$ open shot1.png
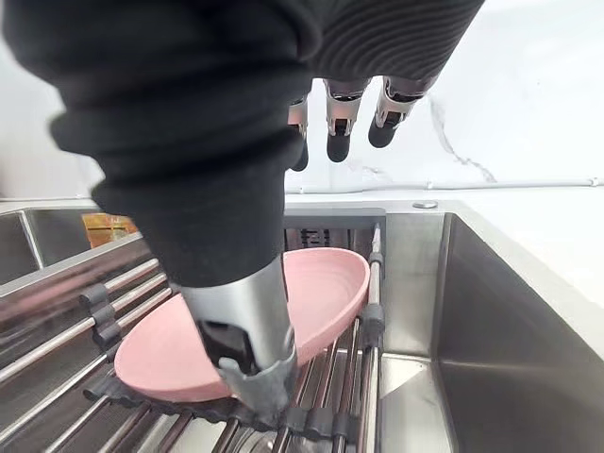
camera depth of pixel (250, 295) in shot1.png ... 6.3 centimetres
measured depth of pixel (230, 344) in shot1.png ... 6.6 centimetres
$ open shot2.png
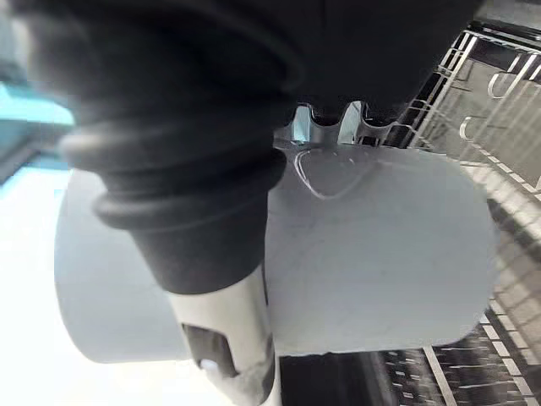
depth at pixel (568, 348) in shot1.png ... 11.8 centimetres
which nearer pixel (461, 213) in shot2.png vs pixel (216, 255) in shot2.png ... Pixel (216, 255) in shot2.png
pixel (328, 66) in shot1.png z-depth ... 7.3 centimetres
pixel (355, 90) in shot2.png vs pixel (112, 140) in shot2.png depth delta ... 2.3 centimetres
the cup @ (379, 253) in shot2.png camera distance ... 8.5 centimetres
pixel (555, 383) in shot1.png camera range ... 12.5 centimetres
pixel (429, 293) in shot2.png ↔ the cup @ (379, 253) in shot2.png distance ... 2.6 centimetres
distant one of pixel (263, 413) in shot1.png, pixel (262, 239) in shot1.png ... Pixel (263, 413) in shot1.png
